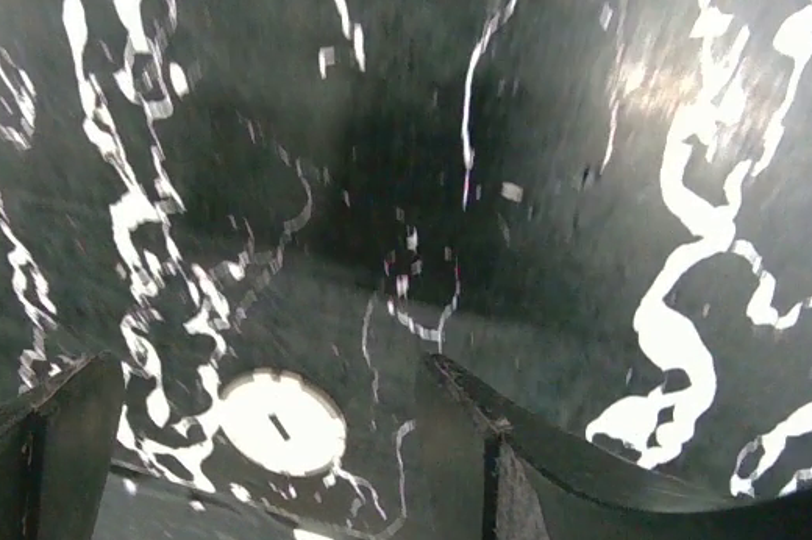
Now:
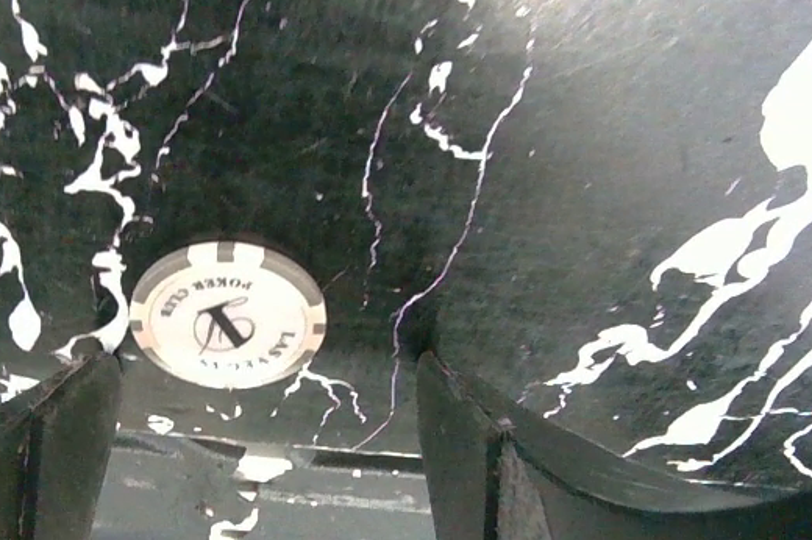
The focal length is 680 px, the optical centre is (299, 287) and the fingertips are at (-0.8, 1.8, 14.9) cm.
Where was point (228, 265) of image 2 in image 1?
[278, 385]
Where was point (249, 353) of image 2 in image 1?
[295, 448]
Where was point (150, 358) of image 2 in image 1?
[233, 442]
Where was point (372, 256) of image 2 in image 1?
[374, 393]
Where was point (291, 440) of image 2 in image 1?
[331, 521]
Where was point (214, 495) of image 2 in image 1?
out of view
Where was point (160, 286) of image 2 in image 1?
[235, 391]
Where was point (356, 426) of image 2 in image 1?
[379, 520]
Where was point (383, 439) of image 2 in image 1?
[401, 535]
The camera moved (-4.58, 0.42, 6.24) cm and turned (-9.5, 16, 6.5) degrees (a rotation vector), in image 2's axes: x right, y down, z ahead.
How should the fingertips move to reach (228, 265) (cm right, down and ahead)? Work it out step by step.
In image 1: (278, 385)
Lens distortion: small
With the camera's turn undone = (278, 385) rotated by (9.5, -16, -6.5) degrees = (88, 286)
Disparity in x = 88 - 228 = -140 px
Pixels from centre = 88 - 299 = -211 px
Depth = (focal length × move right - pixels from centre × move ahead) / disparity = (680 × (-4.58) - (-211) × 6.24) / (-140) = (-3114.4 - (-1316.64)) / (-140) = -1797.76 / (-140) = 12.8 cm
Right of the camera = (x - centre x) × depth / focal length = (228 - 299) × 12.8 / 680 = -1.3 cm
Down from the camera = (y - centre y) × depth / focal length = (265 - 287) × 12.8 / 680 = -0.4 cm
Offset = (right, down, depth) - fingertips = (-1.3, -0.4, 12.8) - (-0.8, 1.8, 14.9) = (-0.5, -2.2, -2.1) cm
Is that point where the fingertips would close? no
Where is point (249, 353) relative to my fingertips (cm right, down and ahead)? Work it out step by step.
In image 1: (295, 448)
Lens distortion: small
With the camera's turn undone = (295, 448) rotated by (9.5, -16, -6.5) degrees = (115, 346)
Disparity in x = 115 - 249 = -134 px
Pixels from centre = 115 - 299 = -184 px
Depth = (focal length × move right - pixels from centre × move ahead) / disparity = (680 × (-4.58) - (-184) × 6.24) / (-134) = (-3114.4 - (-1148.16)) / (-134) = -1966.24 / (-134) = 14.7 cm
Right of the camera = (x - centre x) × depth / focal length = (249 - 299) × 14.7 / 680 = -1.1 cm
Down from the camera = (y - centre y) × depth / focal length = (353 - 287) × 14.7 / 680 = 1.4 cm
Offset = (right, down, depth) - fingertips = (-1.1, 1.4, 14.7) - (-0.8, 1.8, 14.9) = (-0.3, -0.4, -0.2) cm
Is that point where the fingertips would close? yes
